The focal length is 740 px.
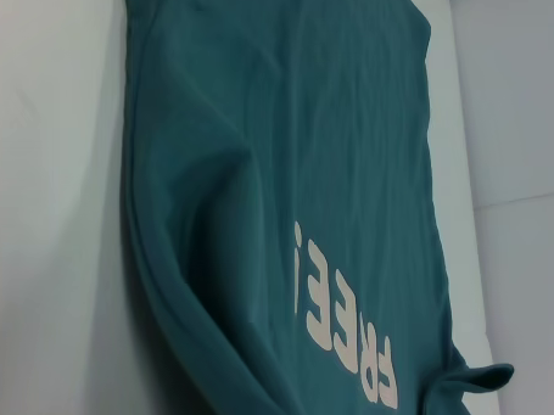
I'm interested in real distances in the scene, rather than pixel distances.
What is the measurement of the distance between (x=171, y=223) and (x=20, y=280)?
68 mm

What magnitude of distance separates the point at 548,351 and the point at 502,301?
0.086 meters

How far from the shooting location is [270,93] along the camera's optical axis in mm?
375

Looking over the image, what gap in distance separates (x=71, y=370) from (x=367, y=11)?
507 mm

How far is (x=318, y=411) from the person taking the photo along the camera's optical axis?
35.0 cm

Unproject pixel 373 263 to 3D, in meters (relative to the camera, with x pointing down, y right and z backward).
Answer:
(0.037, 0.063, -0.495)

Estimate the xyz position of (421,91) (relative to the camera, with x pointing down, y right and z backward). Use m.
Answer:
(-0.121, 0.151, -0.794)

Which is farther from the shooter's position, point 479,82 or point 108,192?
point 479,82

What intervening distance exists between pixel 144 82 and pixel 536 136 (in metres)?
0.929

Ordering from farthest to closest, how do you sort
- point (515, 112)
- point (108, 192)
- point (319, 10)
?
point (515, 112) > point (319, 10) > point (108, 192)

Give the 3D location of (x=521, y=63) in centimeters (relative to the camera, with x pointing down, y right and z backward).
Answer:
(-21.3, 36.2, -114.8)

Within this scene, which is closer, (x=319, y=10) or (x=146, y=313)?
(x=146, y=313)

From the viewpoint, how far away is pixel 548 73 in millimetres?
1122

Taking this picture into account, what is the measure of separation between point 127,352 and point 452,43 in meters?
1.058

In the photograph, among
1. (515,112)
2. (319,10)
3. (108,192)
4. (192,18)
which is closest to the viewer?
(108,192)

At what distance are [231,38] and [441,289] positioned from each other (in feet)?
1.306

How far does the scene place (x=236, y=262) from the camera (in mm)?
244

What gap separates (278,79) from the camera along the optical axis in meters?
0.389

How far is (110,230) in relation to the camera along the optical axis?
219mm

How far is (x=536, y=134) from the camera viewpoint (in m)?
1.084

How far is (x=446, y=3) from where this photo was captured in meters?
1.198

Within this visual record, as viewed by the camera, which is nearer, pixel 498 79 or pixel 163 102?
pixel 163 102

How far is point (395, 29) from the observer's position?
2.406 ft
